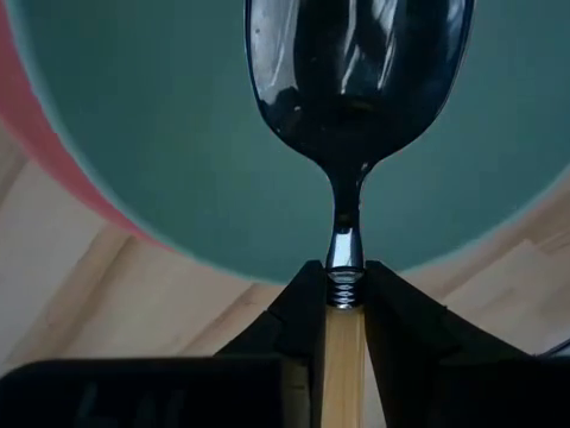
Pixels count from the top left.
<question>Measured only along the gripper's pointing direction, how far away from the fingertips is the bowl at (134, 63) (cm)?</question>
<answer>1.6 cm</answer>
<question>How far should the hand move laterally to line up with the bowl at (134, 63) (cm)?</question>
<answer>5.8 cm left</answer>
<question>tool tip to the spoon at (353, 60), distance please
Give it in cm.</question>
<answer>5.9 cm</answer>
